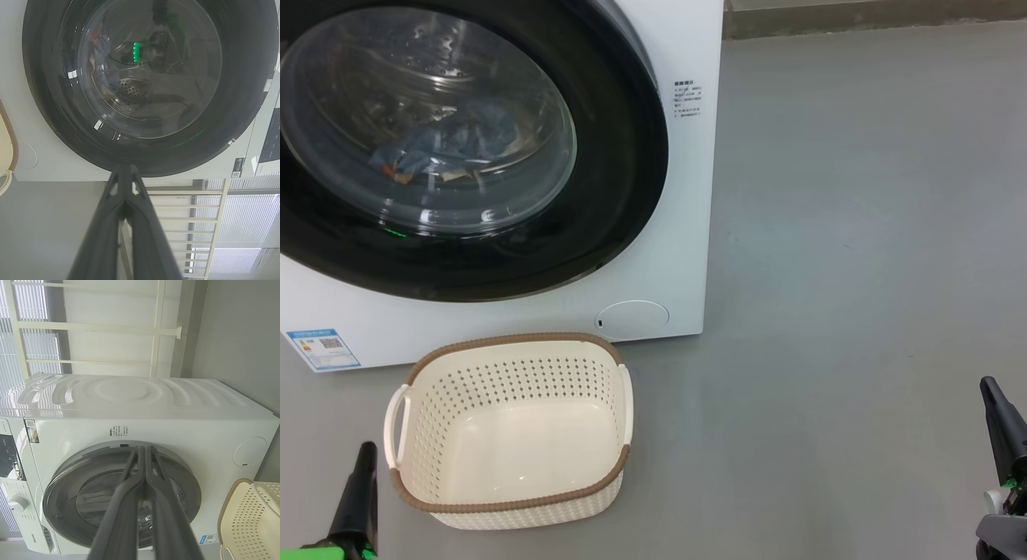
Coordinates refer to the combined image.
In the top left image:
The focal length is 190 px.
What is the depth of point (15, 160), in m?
0.445
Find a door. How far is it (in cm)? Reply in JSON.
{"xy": [149, 155], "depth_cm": 45.7}
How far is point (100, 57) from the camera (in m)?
0.423
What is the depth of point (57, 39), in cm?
34.5
